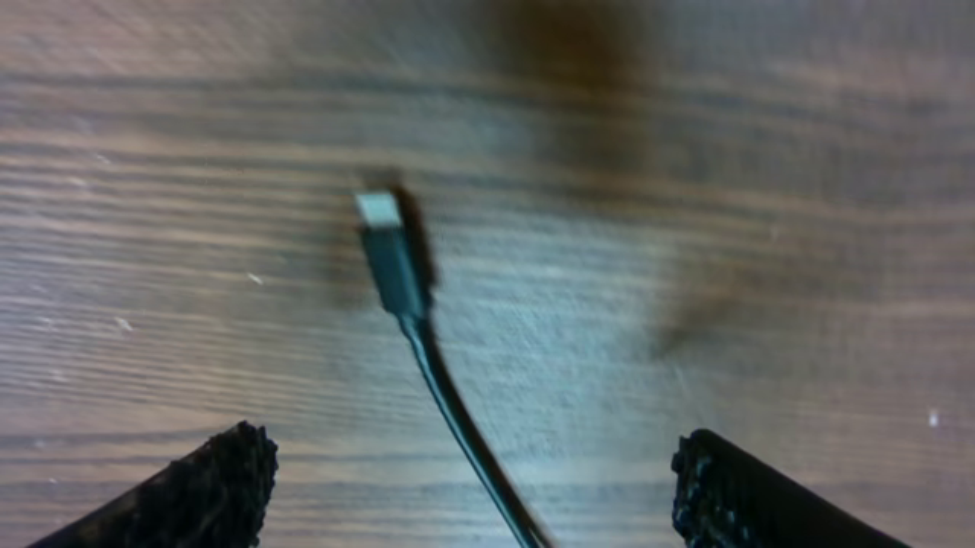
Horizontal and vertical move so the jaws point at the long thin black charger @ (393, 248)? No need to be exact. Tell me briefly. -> 2 centimetres left and 3 centimetres up, then it's aligned.
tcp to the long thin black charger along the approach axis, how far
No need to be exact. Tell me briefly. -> Close to 2 centimetres.
